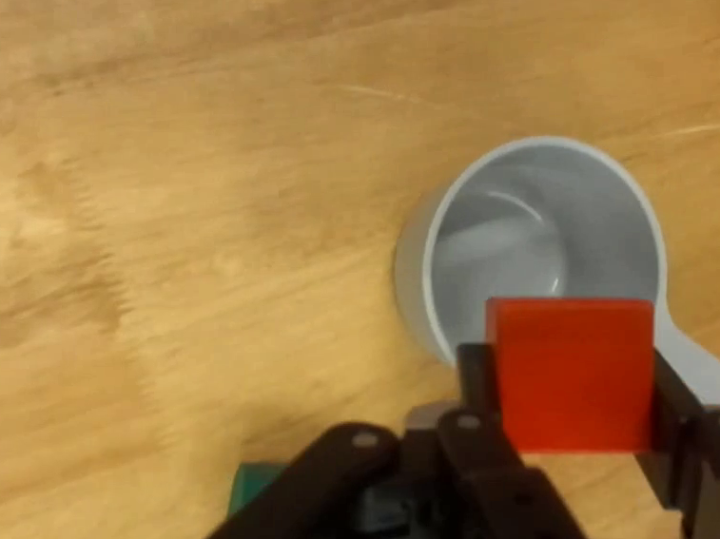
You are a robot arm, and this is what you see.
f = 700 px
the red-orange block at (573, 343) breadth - 3.4 cm
